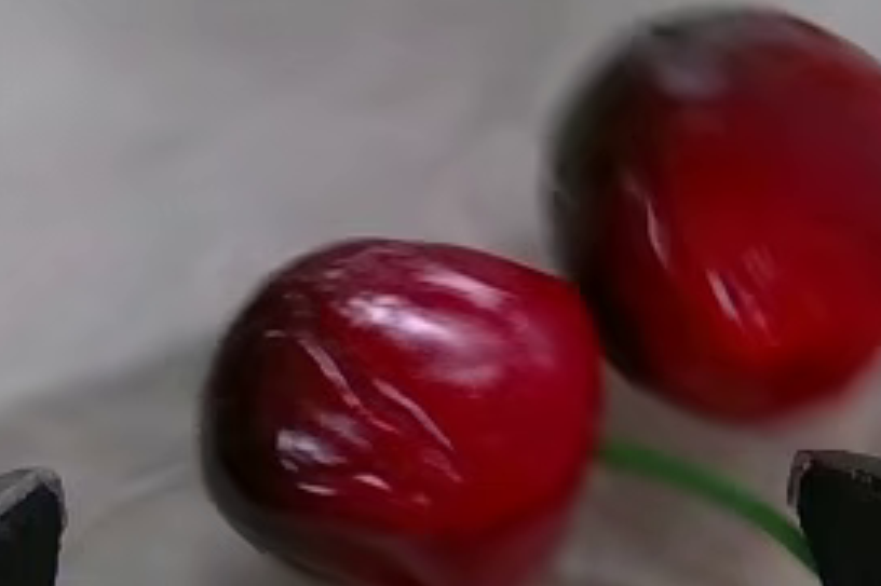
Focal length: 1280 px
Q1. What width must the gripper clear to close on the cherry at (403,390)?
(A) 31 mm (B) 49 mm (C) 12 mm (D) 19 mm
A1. A

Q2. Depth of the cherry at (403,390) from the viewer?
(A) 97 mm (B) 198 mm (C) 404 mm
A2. A

